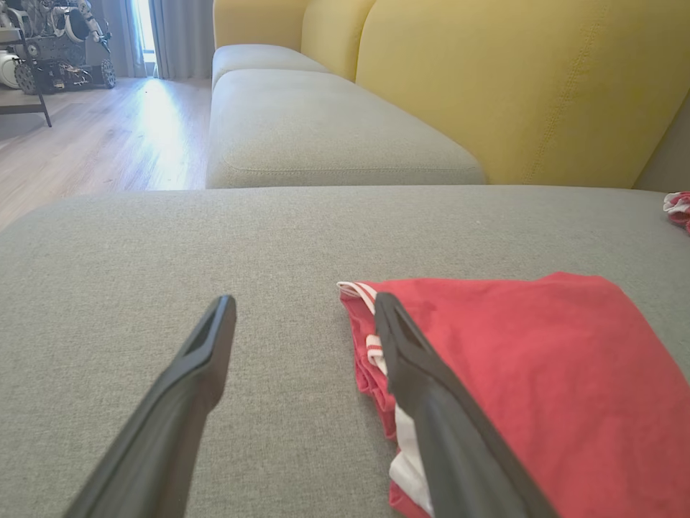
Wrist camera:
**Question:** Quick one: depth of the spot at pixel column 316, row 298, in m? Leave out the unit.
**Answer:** 0.274

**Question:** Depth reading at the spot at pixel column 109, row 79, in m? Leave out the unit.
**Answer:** 2.640

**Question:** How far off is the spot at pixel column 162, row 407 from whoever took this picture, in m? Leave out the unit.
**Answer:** 0.062

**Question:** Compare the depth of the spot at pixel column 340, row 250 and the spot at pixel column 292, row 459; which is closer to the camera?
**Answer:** spot at pixel column 292, row 459

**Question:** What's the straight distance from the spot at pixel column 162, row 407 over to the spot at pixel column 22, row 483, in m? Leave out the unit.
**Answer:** 0.174

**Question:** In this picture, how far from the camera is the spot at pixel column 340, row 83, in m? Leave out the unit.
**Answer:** 1.306

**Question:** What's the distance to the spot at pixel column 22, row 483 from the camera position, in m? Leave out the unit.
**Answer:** 0.147

